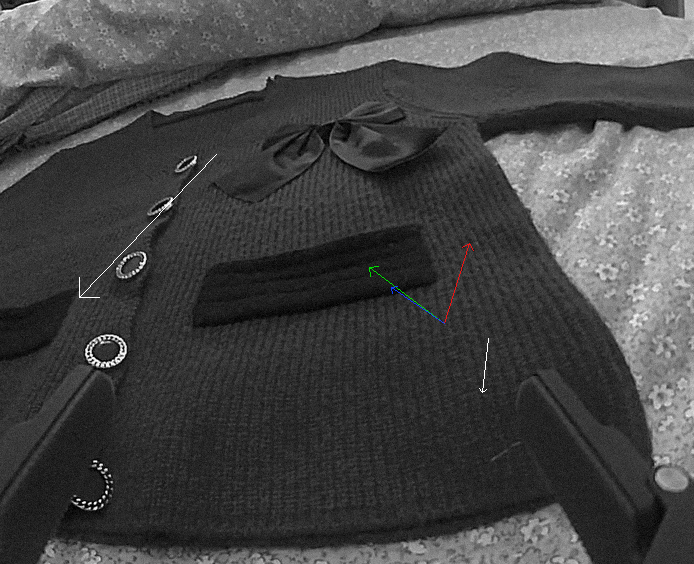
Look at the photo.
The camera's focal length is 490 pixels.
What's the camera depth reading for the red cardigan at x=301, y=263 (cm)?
~24.6cm
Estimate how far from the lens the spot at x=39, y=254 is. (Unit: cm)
~30.8cm
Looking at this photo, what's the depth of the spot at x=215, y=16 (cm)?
~52.8cm
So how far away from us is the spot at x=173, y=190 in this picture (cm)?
~34.6cm
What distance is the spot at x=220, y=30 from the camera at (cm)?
~53.9cm
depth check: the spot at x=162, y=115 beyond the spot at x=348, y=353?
yes
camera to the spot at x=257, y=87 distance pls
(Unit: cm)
~53.6cm
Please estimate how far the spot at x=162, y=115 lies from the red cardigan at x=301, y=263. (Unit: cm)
~35.9cm
